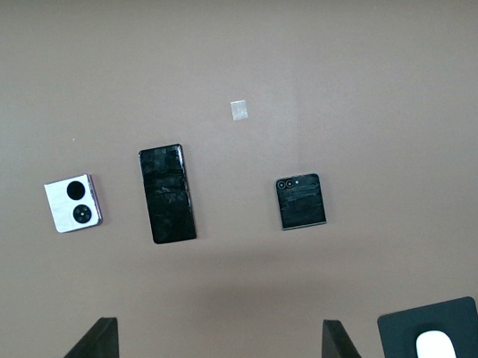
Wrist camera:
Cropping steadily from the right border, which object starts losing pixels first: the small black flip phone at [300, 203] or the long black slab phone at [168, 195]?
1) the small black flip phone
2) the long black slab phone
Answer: 1) the small black flip phone
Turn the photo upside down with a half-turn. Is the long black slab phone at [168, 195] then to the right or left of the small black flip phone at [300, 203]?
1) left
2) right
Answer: 2) right
